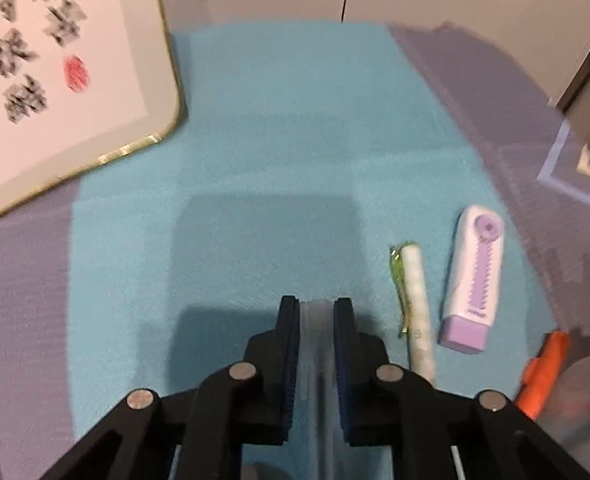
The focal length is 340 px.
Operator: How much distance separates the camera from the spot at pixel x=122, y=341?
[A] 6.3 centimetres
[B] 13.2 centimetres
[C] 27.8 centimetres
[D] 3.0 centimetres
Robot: B
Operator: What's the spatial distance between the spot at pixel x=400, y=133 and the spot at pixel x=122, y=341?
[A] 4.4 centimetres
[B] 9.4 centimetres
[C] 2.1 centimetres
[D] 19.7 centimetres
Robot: D
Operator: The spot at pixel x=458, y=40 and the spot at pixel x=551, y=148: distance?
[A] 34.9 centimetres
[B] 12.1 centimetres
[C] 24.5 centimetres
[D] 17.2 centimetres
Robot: D
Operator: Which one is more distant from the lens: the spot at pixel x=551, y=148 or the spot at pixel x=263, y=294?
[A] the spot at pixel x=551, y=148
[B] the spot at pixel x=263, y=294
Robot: A
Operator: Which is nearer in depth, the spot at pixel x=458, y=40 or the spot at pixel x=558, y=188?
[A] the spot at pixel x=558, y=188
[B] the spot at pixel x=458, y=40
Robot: A
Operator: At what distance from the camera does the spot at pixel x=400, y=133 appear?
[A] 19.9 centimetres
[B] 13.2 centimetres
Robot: A
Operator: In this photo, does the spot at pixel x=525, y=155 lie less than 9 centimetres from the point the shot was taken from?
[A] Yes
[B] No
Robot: B
